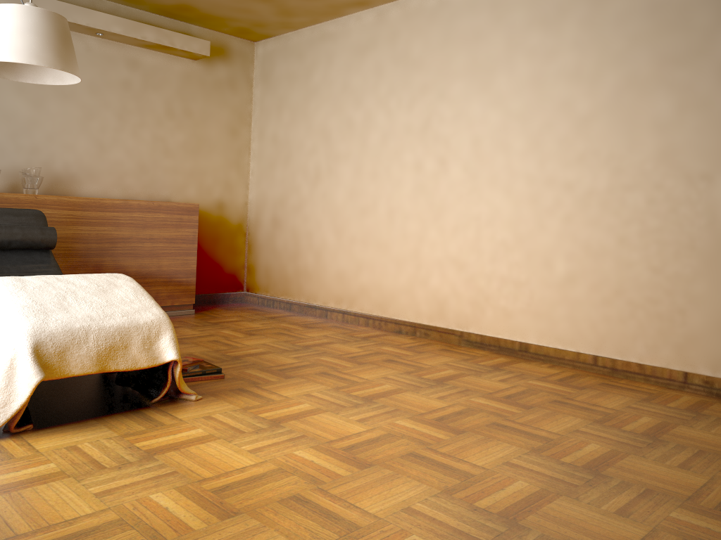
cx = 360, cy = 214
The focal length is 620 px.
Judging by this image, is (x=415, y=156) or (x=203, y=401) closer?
(x=203, y=401)

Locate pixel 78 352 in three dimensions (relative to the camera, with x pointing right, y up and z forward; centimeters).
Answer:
(-105, -51, 231)

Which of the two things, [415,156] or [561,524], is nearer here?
[561,524]

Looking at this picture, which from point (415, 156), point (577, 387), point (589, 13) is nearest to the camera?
point (577, 387)

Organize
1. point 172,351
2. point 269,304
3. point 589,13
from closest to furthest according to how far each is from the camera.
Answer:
point 172,351
point 589,13
point 269,304

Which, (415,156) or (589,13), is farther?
(415,156)

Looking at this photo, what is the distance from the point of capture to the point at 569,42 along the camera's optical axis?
3689 mm

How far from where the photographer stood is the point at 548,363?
370 centimetres

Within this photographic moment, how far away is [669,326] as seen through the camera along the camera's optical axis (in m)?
3.24

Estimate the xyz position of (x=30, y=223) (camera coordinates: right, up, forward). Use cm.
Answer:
(-190, -6, 358)

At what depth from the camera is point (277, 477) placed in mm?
1911

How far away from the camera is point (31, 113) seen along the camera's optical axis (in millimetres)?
4542

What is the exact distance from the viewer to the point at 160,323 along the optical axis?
2578mm

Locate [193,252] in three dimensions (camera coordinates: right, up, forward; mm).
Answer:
(-1347, -306, 5008)

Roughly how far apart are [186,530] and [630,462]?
1.50 metres

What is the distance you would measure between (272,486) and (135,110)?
398 cm

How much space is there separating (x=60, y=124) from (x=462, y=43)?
3.03 meters

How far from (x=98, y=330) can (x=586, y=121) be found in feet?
9.16

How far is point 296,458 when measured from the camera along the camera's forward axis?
2.07 m

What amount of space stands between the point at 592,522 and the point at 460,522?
0.37m

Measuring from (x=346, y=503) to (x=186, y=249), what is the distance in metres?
3.52

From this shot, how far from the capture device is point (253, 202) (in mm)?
5852

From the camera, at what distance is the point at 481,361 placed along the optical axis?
12.1ft
